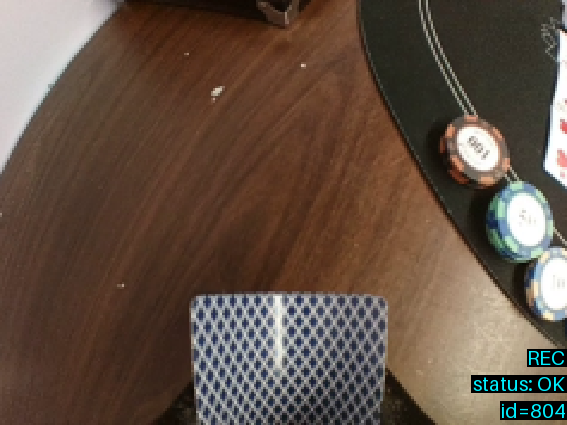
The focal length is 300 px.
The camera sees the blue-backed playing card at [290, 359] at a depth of 6.6 centimeters.
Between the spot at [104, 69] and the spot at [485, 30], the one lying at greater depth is the spot at [104, 69].
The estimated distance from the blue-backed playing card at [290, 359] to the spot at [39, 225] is 20.5 centimeters.
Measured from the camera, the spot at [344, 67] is 16.3 centimeters away.
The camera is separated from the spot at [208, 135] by 16.0 centimeters.
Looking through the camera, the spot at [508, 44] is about 15.7 centimeters away.
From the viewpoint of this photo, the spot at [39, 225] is 16.1 centimeters away.
